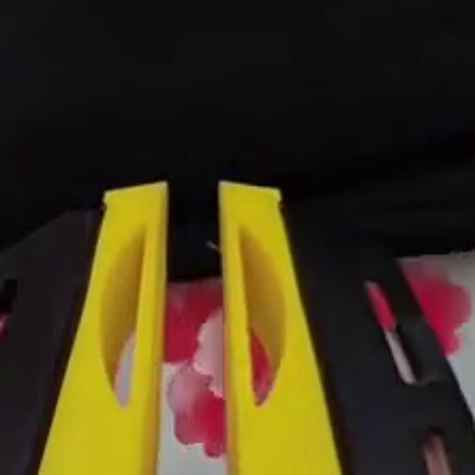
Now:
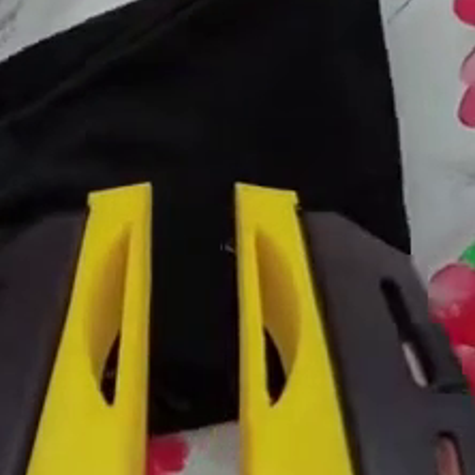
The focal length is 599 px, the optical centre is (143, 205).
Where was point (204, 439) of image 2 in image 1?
hidden
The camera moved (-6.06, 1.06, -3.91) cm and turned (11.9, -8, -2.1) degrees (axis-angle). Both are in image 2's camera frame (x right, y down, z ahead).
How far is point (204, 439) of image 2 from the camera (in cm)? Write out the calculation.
Same point in image 1: hidden, so can't triangulate
Depth by eye ≈ 44.2 cm
